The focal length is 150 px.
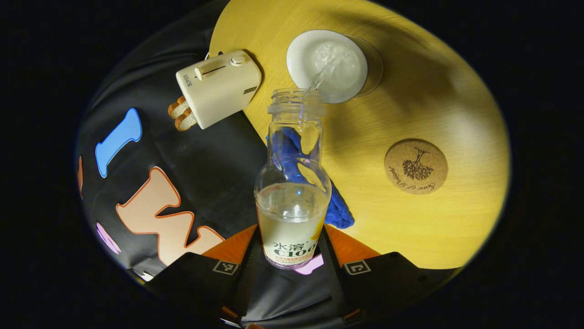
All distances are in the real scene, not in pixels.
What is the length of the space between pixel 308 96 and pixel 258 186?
75 millimetres

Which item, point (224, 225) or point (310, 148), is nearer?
point (310, 148)

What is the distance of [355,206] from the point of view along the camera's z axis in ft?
0.979

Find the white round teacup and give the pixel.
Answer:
(326,65)

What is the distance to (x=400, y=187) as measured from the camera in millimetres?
170

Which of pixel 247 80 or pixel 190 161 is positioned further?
pixel 190 161

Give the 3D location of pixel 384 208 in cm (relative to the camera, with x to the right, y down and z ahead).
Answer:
(18.0, 9.2, 23.2)

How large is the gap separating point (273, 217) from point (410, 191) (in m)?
0.194

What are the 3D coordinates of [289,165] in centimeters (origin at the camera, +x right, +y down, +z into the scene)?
(-0.2, -0.1, 9.0)

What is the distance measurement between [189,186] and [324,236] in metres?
0.434

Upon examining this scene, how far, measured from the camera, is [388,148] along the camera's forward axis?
155mm

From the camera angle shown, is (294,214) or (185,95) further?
(185,95)

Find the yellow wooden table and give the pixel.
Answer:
(410, 105)

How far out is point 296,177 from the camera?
0.090m

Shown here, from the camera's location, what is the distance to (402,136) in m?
0.130

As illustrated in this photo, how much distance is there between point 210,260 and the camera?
62 mm

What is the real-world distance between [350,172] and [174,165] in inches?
18.80

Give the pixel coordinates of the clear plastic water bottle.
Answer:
(292,183)

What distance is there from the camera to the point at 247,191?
0.449 meters

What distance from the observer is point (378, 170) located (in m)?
0.192
